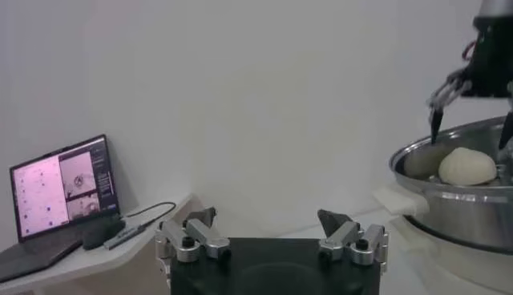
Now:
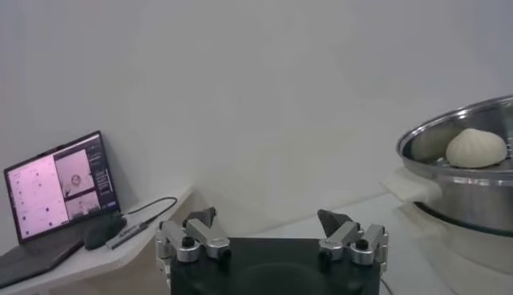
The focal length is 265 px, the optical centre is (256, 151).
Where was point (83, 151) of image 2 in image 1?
[88, 153]
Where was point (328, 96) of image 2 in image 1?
[328, 111]
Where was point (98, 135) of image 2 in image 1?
[103, 138]
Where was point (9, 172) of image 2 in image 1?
[14, 171]
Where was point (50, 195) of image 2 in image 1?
[52, 195]
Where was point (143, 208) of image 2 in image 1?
[142, 212]
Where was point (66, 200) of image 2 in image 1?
[67, 200]
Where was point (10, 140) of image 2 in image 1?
[18, 140]
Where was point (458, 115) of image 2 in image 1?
[450, 134]
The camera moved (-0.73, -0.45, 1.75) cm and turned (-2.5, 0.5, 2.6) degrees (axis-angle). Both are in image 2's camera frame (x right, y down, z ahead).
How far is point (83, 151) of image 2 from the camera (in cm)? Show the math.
In image 1: (88, 153)
Lens distortion: small
With the camera's turn undone = (88, 153) rotated by (2.5, -0.5, -2.6) degrees = (85, 149)
Disparity in x = 85 - 83 = 2 px, too small to triangulate
Depth ≈ 84.1 cm
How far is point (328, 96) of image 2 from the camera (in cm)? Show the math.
In image 1: (328, 111)
Lens distortion: small
With the camera's turn undone = (328, 111) rotated by (2.5, -0.5, -2.6) degrees = (324, 96)
Disparity in x = 324 - 328 = -4 px, too small to triangulate
Depth ≈ 71.4 cm
